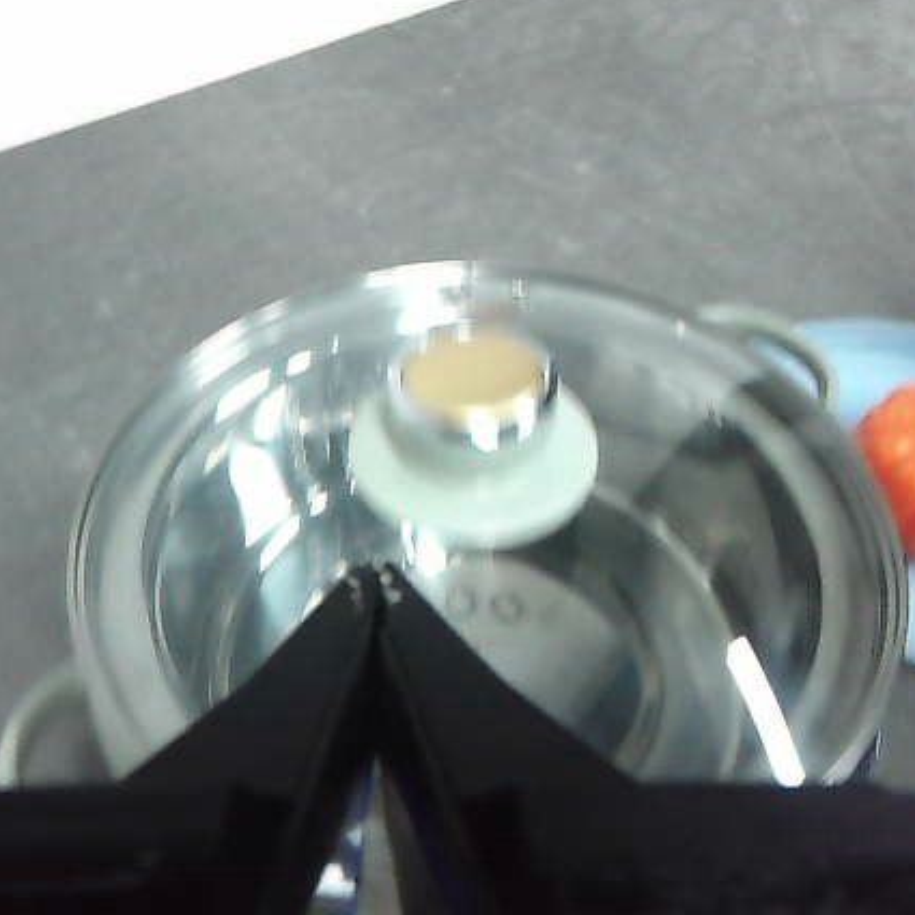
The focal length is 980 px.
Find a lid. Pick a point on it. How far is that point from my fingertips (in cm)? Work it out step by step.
Where the fingertips would meet: at (373, 597), depth ≈ 13.3 cm
Lid: at (631, 511), depth ≈ 38.3 cm
Ahead = object depth - fingertip depth = 38.3 - 13.3 = 25.0 cm
Right of the fingertips ≈ 10.1 cm
Down from the fingertips ≈ 1.7 cm
Straight-line distance = √(ahead² + right² + down²) = √(25.0² + 10.1² + 1.7²) = 27.0 cm
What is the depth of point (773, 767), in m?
0.26
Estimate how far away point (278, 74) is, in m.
0.81
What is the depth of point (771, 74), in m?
0.75
